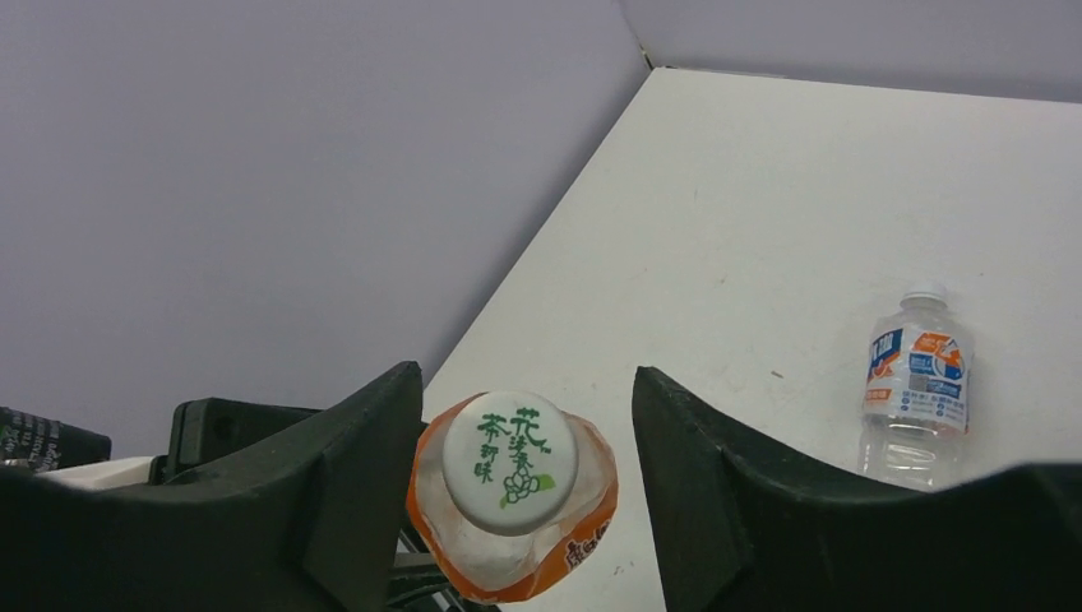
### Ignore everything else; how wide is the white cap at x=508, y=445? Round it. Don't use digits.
One inch

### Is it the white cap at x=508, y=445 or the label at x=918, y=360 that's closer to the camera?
The white cap

